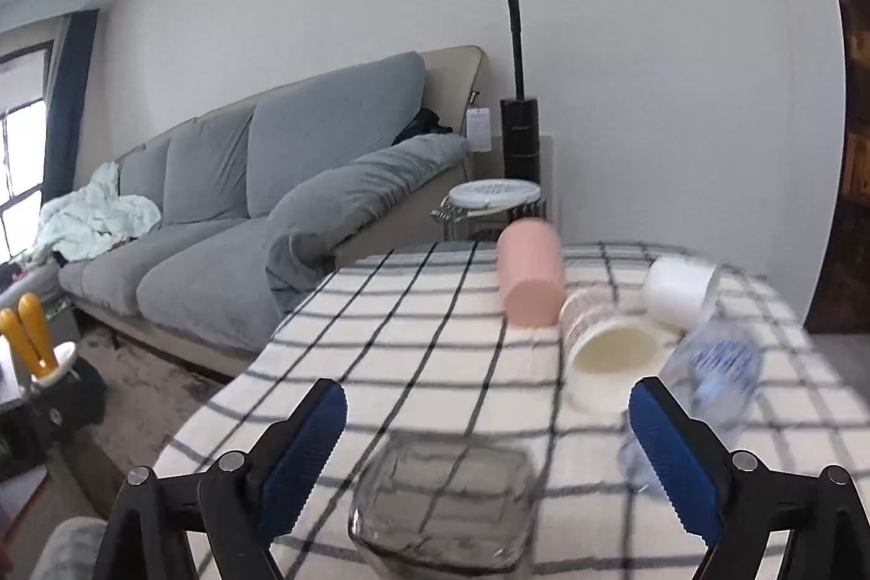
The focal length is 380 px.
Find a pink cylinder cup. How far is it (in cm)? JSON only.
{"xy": [532, 280], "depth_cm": 32.8}
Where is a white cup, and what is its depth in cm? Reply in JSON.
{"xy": [679, 292], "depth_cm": 30.2}
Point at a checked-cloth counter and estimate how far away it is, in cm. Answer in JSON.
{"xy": [421, 348], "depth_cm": 33.7}
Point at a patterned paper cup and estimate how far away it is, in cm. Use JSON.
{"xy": [608, 348], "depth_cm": 23.8}
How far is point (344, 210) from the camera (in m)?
0.502
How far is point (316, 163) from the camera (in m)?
1.098
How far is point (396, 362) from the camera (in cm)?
31.8
